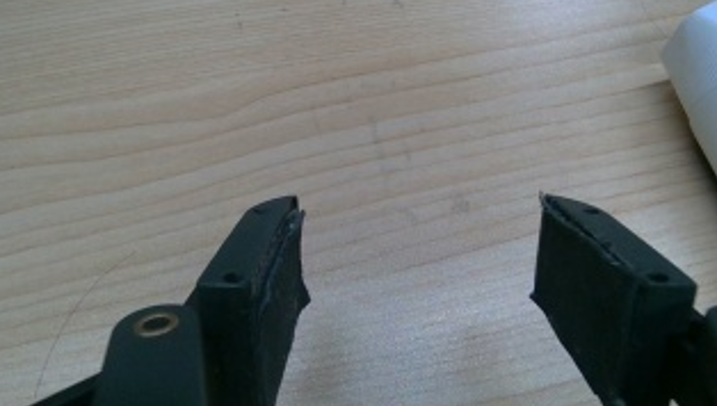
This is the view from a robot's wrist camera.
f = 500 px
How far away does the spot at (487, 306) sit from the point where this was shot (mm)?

138mm

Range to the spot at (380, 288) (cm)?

14.2cm

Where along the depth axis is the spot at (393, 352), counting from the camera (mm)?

133mm

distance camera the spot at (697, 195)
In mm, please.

152mm

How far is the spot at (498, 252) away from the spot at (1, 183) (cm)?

16.2cm

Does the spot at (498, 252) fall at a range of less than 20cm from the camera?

yep

